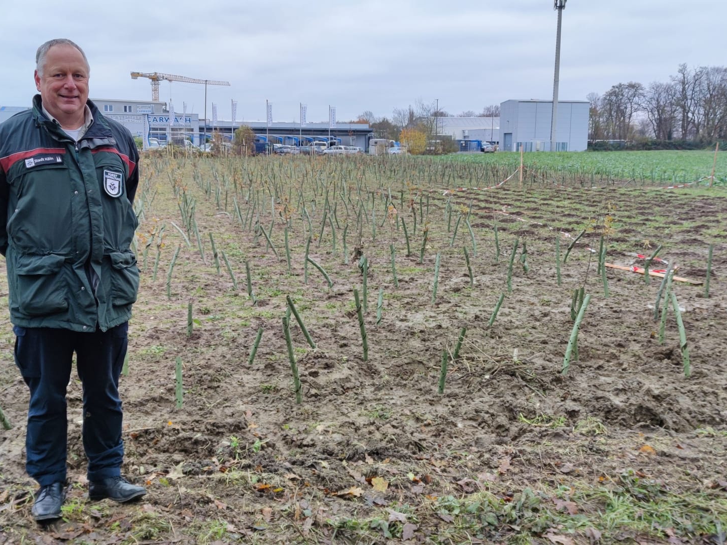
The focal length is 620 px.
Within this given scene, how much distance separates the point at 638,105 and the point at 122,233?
61736 mm

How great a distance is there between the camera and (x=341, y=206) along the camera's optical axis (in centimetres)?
972

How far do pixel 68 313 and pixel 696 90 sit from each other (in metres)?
59.4

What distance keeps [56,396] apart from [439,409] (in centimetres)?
169

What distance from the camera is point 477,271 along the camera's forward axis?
567 cm

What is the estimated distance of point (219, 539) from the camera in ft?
6.50

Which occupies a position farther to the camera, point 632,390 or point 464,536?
point 632,390

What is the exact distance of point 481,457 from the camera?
8.33ft

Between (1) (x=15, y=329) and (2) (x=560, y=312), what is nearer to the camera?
(1) (x=15, y=329)

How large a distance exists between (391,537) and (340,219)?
680cm

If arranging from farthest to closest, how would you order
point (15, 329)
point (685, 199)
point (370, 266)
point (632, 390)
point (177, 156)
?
point (177, 156) > point (685, 199) > point (370, 266) > point (632, 390) > point (15, 329)

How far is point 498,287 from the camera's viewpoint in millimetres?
5090

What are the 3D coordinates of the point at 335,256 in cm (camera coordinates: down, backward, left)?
(-17, -629, 28)

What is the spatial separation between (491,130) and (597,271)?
187ft

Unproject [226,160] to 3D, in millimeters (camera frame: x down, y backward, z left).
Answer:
(-3327, -18448, 4067)

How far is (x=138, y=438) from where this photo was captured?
2.58 m

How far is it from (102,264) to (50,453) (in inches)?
25.8

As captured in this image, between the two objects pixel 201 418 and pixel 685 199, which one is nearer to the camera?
pixel 201 418

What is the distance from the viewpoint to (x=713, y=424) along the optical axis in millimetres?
2871

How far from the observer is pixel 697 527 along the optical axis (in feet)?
6.80

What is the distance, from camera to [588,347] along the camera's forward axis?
3.73 meters

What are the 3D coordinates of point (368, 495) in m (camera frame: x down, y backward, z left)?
(0.80, -2.25, -0.02)

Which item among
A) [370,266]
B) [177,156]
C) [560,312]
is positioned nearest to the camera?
[560,312]
